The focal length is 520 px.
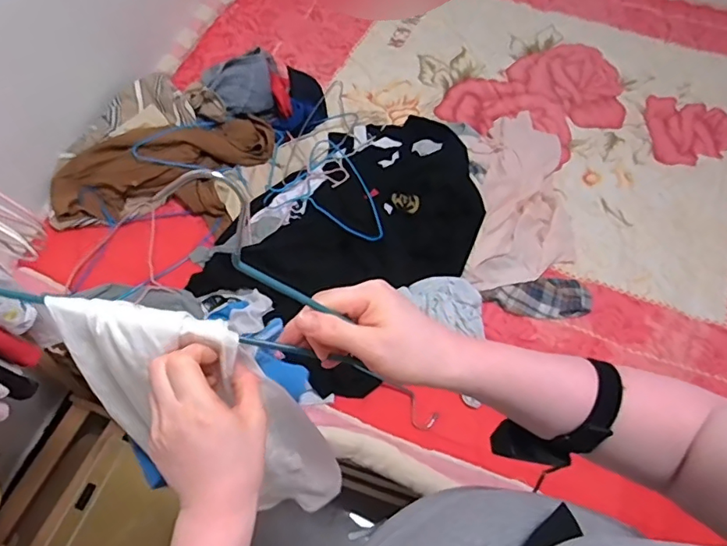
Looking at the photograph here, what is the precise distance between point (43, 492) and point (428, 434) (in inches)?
38.24

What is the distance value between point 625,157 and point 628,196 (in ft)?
0.414

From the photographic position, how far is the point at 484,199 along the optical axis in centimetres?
119.6

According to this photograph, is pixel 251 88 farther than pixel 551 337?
Yes

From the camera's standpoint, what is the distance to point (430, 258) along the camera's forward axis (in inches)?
45.34

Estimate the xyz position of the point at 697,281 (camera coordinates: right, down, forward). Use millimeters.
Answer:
(763, 19, 1178)

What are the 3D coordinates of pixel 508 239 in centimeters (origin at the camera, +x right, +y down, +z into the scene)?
(33.4, -7.7, 119.5)

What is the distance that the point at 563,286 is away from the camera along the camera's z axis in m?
1.174

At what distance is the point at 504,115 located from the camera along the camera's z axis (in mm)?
1452

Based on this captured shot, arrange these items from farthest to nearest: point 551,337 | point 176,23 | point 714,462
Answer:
1. point 176,23
2. point 551,337
3. point 714,462

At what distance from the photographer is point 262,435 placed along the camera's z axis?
0.392m

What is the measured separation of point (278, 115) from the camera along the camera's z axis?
137.1 centimetres

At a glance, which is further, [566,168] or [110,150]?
[566,168]

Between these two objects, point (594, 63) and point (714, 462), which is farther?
point (594, 63)

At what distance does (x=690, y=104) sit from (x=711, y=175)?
282 millimetres

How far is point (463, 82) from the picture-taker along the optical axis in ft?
4.946

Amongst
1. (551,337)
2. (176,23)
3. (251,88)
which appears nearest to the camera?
(551,337)

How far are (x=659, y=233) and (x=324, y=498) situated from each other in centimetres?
104.5

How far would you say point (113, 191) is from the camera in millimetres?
1190

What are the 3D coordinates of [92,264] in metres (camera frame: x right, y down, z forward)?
(-0.594, -0.019, 1.150)

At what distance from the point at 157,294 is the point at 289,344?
80.5cm

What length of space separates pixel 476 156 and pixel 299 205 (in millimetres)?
448

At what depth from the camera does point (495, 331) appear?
3.791 feet
